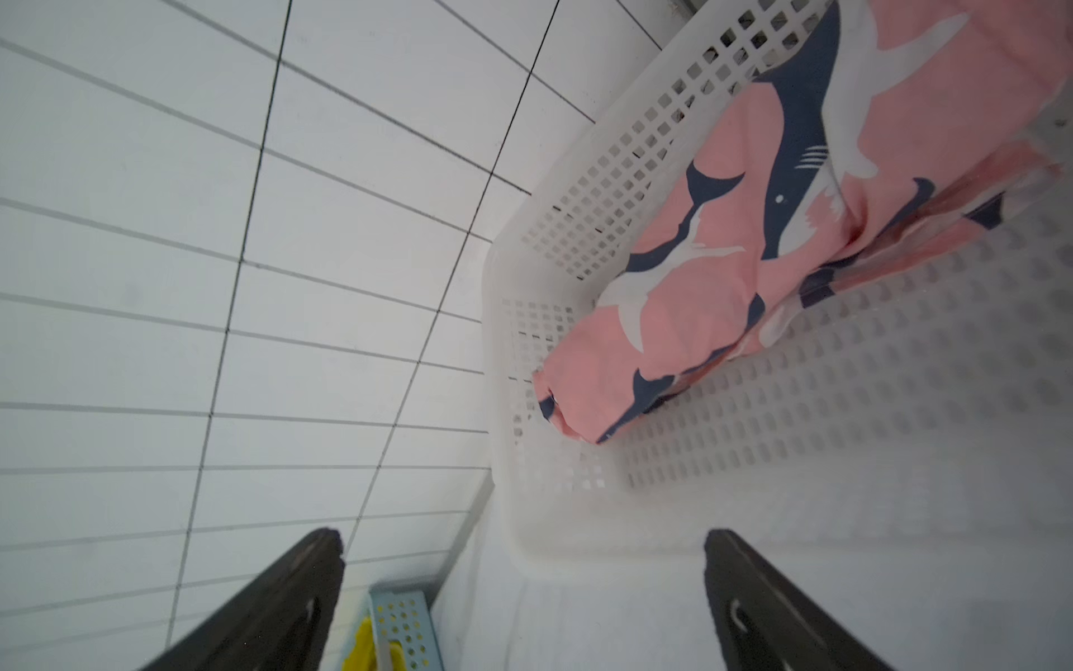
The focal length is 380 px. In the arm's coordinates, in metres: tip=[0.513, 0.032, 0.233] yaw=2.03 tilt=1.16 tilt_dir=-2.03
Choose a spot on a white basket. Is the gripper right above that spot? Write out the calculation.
White basket: pixel (523, 361)
Where the gripper would land: (832, 516)
Gap right in the image ≈ -0.182 m
Gap up in the image ≈ 0.112 m
Image right, in the arm's axes = (cos(yaw), sin(yaw)) = (cos(2.03), sin(2.03)) = (-0.443, 0.896)
Image up, in the arm's axes = (-sin(yaw), cos(yaw)) = (-0.896, -0.443)
Move = gap right × image right + gap up × image up = -0.182 × (-0.443, 0.896) + 0.112 × (-0.896, -0.443) = (-0.020, -0.213) m
New position = tip + move = (0.513, 0.032) + (-0.020, -0.213) = (0.493, -0.181) m
Distance to move = √((-0.020)² + (-0.213)²) = 0.214 m
Lined up (within 0.02 m)? 0.214 ≥ 0.02, so no
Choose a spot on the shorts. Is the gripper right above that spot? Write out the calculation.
Shorts: pixel (725, 261)
Where the gripper would land: (832, 516)
Gap right in the image ≈ -0.003 m
Gap up in the image ≈ 0.131 m
Image right, in the arm's axes = (cos(yaw), sin(yaw)) = (cos(2.03), sin(2.03)) = (-0.443, 0.896)
Image up, in the arm's axes = (-sin(yaw), cos(yaw)) = (-0.896, -0.443)
Move = gap right × image right + gap up × image up = -0.003 × (-0.443, 0.896) + 0.131 × (-0.896, -0.443) = (-0.116, -0.061) m
New position = tip + move = (0.513, 0.032) + (-0.116, -0.061) = (0.397, -0.029) m
Distance to move = √((-0.116)² + (-0.061)²) = 0.131 m
Lined up (within 0.02 m)? 0.131 ≥ 0.02, so no
